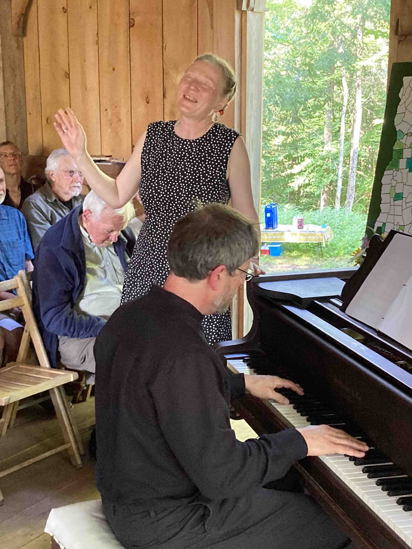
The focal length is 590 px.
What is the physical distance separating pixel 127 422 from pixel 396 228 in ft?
5.21

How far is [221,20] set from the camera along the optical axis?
3072 millimetres

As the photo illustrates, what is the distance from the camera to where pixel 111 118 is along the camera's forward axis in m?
3.71

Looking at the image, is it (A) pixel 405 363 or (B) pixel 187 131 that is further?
(B) pixel 187 131

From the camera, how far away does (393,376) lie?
1205mm

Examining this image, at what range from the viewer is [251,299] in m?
1.87

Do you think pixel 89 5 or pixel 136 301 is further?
pixel 89 5

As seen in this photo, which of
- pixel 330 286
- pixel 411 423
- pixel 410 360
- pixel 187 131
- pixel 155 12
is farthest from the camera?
pixel 155 12

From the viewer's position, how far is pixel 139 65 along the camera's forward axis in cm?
349

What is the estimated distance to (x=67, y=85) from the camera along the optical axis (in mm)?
3891

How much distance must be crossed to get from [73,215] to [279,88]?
20.8 ft

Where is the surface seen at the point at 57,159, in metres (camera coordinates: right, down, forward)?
(-0.94, -0.73, 3.76)

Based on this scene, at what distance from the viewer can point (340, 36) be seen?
812 cm

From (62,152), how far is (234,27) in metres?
1.37

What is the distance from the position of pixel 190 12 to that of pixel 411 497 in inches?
111

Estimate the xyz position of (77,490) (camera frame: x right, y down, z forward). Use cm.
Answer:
(-52, 88, 242)

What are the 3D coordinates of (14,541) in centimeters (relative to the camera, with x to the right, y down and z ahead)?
(-67, 94, 209)

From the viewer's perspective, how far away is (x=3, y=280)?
3393mm

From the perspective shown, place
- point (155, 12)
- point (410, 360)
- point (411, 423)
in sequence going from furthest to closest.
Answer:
point (155, 12) > point (410, 360) > point (411, 423)

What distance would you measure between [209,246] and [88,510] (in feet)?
2.27

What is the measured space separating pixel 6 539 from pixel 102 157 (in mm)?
2218

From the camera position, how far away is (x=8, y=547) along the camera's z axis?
2.05 metres

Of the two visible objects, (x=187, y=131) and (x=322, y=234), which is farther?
(x=322, y=234)
